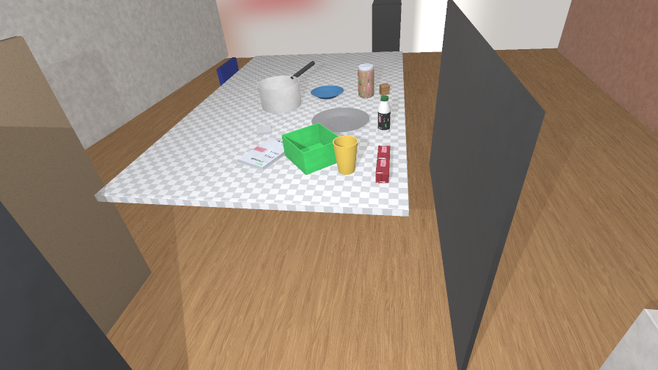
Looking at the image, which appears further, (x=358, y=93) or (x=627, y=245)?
(x=627, y=245)

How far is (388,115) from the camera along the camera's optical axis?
4.445 feet

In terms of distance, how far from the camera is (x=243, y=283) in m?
1.967

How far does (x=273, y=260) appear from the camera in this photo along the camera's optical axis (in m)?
2.092

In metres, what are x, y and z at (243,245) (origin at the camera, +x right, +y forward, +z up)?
(-0.546, 2.214, -0.386)

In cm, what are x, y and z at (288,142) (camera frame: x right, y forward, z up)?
(-14.0, 121.6, 15.0)

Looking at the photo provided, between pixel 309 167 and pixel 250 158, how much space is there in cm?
24.3

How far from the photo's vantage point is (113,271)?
5.851 ft

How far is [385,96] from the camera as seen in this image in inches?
52.42

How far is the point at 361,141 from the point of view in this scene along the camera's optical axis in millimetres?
1355

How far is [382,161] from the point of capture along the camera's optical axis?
1158 mm

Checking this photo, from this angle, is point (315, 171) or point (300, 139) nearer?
point (315, 171)

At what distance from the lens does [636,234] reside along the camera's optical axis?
2052 millimetres

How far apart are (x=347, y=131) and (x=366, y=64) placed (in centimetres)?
46.4

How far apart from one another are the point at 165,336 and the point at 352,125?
1384 millimetres

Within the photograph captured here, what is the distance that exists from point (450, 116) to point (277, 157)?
108.2 cm

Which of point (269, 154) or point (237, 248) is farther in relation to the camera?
point (237, 248)
